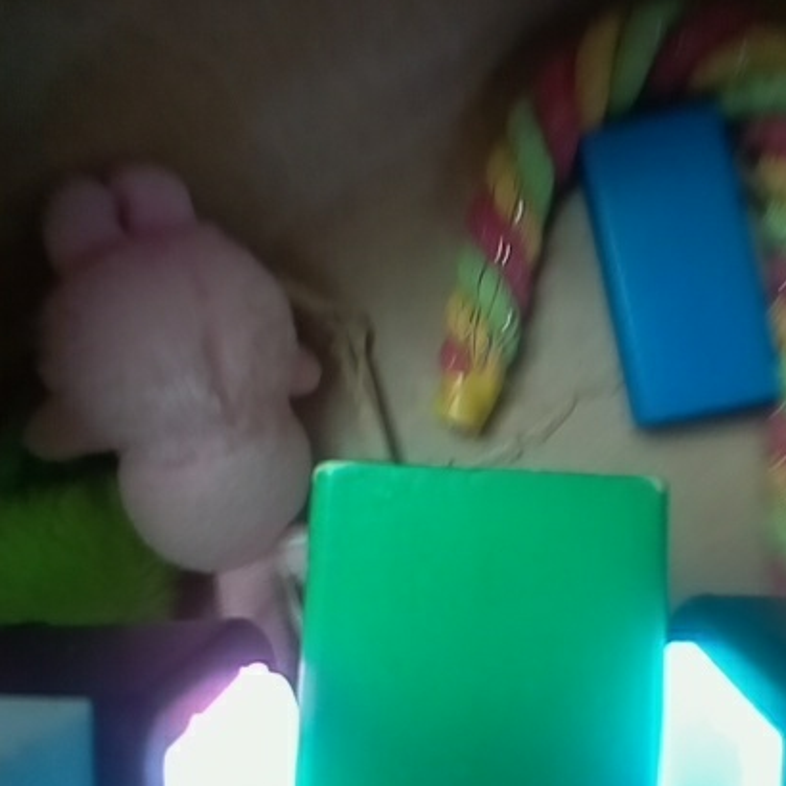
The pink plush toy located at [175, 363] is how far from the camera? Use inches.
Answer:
Approx. 4 inches
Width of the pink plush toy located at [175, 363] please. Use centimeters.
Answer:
Approx. 5 centimeters
